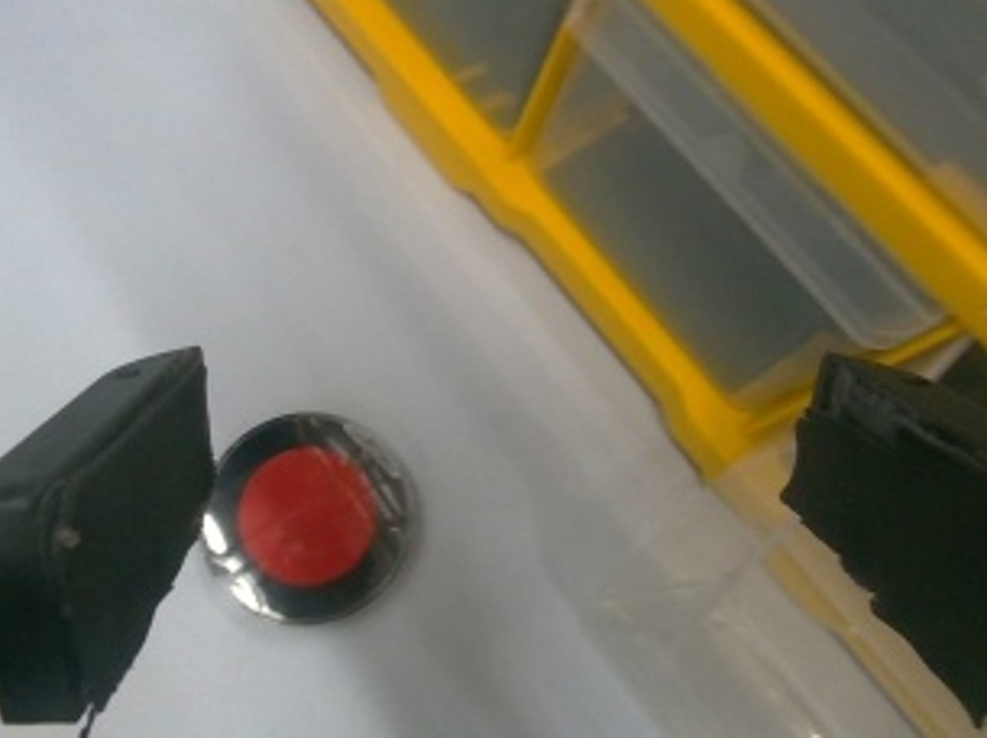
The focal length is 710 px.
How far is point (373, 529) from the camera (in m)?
0.207
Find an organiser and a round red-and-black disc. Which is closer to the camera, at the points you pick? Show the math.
Organiser: pixel (965, 50), depth ≈ 12.8 cm
Round red-and-black disc: pixel (312, 503), depth ≈ 20.8 cm
Compare the depths: 12.8 < 20.8
Closer to the camera: organiser
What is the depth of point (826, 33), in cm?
14.6
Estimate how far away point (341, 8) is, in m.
0.270
